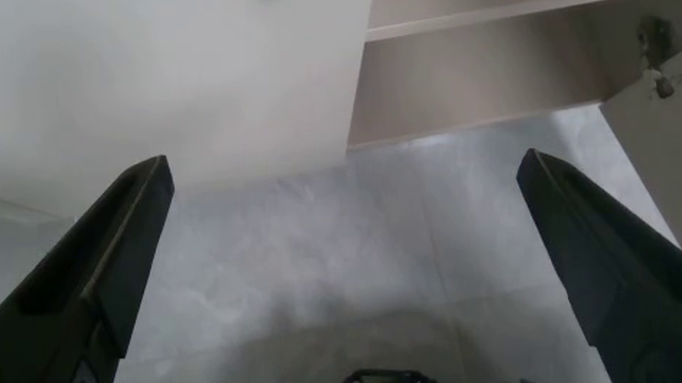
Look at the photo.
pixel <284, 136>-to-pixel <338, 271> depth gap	8.9 inches
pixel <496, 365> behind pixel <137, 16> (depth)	17.5 inches
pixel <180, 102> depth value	14.7 inches
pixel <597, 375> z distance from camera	27.8 inches
